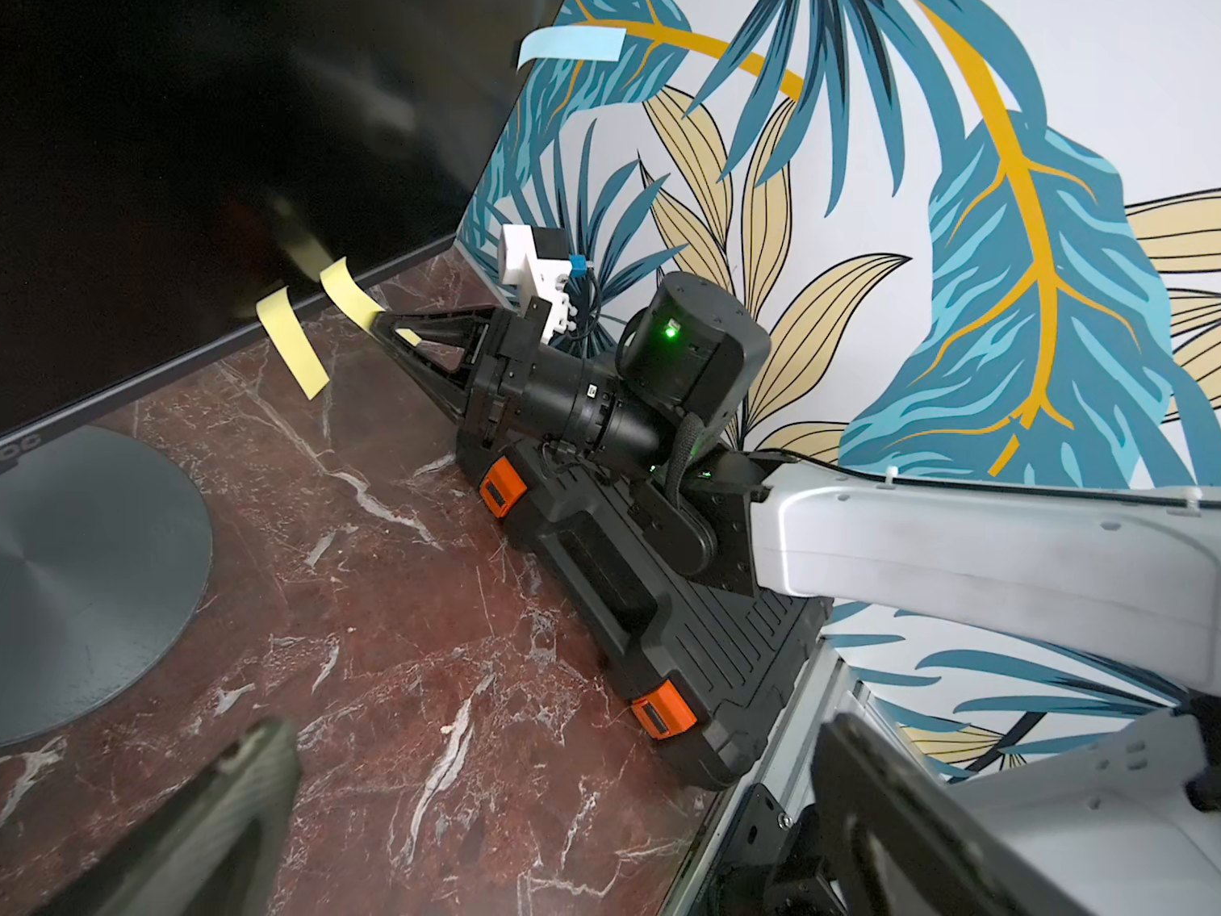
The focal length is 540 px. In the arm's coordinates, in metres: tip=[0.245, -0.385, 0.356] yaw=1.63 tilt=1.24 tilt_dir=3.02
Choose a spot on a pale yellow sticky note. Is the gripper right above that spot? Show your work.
Pale yellow sticky note: at (273, 308)
Where the gripper would land: (275, 883)
Error right in the image ≈ -0.101 m
Error up in the image ≈ 0.228 m
Image right, in the arm's axes = (cos(yaw), sin(yaw)) = (cos(1.63), sin(1.63)) = (-0.059, 0.998)
Image up, in the arm's axes = (-sin(yaw), cos(yaw)) = (-0.998, -0.059)
Move = error right × image right + error up × image up = -0.101 × (-0.059, 0.998) + 0.228 × (-0.998, -0.059) = (-0.222, -0.114) m
New position = tip + move = (0.245, -0.385) + (-0.222, -0.114) = (0.023, -0.499) m
Distance to move = √((-0.222)² + (-0.114)²) = 0.250 m
Lined up (within 0.02 m)? 0.250 ≥ 0.02, so no
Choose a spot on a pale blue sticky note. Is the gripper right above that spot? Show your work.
Pale blue sticky note: at (569, 43)
Where the gripper would land: (275, 883)
Error right in the image ≈ 0.006 m
Error up in the image ≈ 0.365 m
Image right, in the arm's axes = (cos(yaw), sin(yaw)) = (cos(1.63), sin(1.63)) = (-0.059, 0.998)
Image up, in the arm's axes = (-sin(yaw), cos(yaw)) = (-0.998, -0.059)
Move = error right × image right + error up × image up = 0.006 × (-0.059, 0.998) + 0.365 × (-0.998, -0.059) = (-0.365, -0.016) m
New position = tip + move = (0.245, -0.385) + (-0.365, -0.016) = (-0.120, -0.401) m
Distance to move = √((-0.365)² + (-0.016)²) = 0.365 m
Lined up (within 0.02 m)? 0.365 ≥ 0.02, so no
